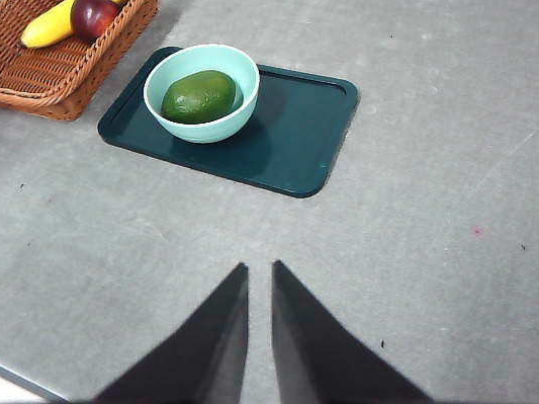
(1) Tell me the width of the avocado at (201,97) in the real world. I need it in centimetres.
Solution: The avocado at (201,97): about 7.2cm.
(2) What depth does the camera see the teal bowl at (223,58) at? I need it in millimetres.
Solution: 493mm.
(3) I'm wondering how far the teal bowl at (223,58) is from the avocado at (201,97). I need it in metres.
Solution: I get 0.060m.
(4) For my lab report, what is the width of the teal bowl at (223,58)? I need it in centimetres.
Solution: Somewhere near 11.6cm.
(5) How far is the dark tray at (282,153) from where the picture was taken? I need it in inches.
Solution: Estimated at 18.8in.
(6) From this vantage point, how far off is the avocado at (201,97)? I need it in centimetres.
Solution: About 46.3cm.
